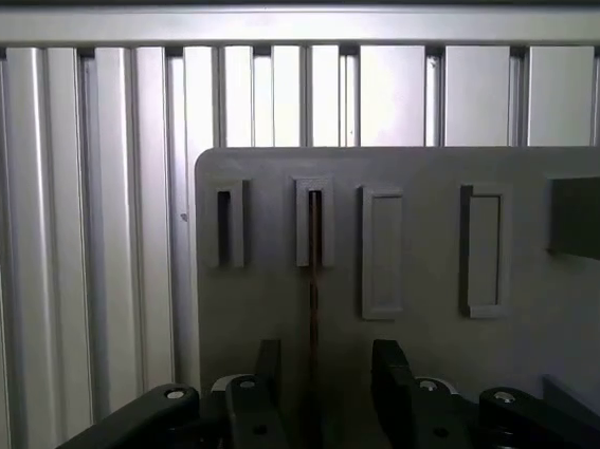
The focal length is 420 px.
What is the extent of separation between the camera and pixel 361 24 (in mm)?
189

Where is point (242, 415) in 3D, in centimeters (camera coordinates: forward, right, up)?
(9.3, -1.3, -4.3)

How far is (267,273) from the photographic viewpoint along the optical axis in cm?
18.7

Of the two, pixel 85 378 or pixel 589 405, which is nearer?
pixel 589 405

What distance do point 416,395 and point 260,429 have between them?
3.9 cm

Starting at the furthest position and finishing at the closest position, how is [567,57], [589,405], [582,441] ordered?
[567,57]
[589,405]
[582,441]

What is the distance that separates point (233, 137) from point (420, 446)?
147 mm

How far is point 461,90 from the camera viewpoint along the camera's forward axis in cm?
19.2

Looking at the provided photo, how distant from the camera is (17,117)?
18.7 cm

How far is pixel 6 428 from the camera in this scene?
0.640 ft

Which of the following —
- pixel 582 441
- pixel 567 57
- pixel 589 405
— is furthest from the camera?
pixel 567 57

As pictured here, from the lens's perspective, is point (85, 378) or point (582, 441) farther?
point (85, 378)

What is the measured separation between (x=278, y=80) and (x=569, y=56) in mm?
134

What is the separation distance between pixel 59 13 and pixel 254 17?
3.45 inches

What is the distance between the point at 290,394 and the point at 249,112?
0.428 ft

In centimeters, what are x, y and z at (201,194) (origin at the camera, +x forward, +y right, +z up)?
(17.8, -4.2, 1.3)

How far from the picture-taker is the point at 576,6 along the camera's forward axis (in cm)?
19.3

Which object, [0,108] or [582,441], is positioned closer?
[582,441]

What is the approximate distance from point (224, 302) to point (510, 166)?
0.142 meters

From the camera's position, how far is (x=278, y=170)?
0.600 feet

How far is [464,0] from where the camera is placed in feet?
0.632

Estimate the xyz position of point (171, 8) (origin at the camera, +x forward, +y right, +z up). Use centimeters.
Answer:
(18.9, -5.8, 9.8)

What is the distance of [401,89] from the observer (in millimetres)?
191
